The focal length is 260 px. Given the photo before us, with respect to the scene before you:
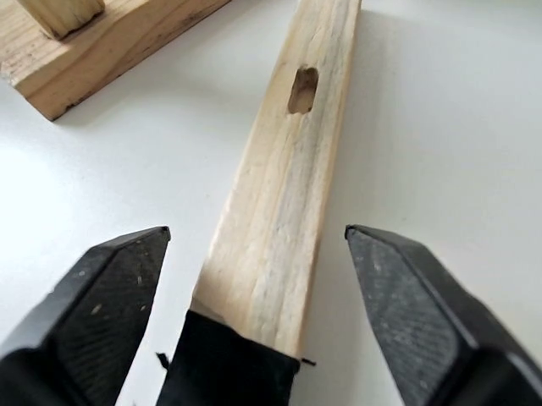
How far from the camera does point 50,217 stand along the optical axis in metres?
0.131

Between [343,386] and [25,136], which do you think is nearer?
[343,386]

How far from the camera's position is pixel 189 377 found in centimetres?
7.8

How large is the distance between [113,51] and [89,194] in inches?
3.81

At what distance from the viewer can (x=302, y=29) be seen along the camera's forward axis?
14.5 cm

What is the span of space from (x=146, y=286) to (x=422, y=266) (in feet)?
0.250

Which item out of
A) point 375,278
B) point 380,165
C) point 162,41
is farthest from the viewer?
point 162,41

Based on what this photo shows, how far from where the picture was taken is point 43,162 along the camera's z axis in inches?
5.77

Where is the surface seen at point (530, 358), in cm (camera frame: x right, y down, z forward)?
(4.7, 2.5, 4.4)

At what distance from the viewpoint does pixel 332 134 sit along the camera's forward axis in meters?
0.115

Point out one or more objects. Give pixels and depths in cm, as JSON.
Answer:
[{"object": "oval mortise", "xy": [302, 89], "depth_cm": 13.1}]

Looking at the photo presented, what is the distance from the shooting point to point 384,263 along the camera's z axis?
7.1 centimetres

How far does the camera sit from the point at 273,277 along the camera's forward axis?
8.9 centimetres

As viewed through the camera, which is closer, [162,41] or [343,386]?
[343,386]

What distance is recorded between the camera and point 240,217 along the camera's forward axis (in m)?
0.101

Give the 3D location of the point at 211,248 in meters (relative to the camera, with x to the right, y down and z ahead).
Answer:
(-0.020, 0.011, 0.097)

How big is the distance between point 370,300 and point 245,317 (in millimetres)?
40

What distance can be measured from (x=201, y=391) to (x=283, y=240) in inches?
2.09
